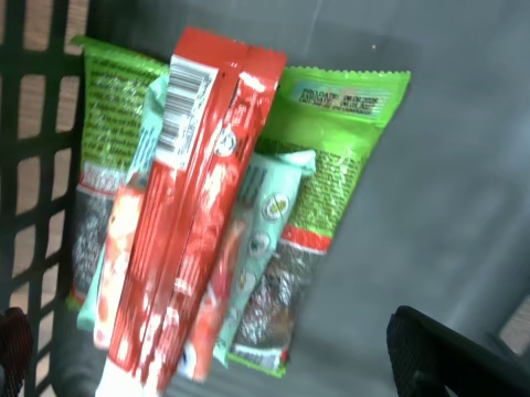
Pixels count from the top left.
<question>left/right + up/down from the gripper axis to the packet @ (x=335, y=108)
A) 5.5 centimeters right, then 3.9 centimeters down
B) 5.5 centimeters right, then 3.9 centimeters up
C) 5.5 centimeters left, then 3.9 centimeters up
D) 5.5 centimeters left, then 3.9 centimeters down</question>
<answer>B</answer>
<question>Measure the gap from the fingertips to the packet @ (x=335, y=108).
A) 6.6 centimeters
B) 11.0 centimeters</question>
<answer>B</answer>
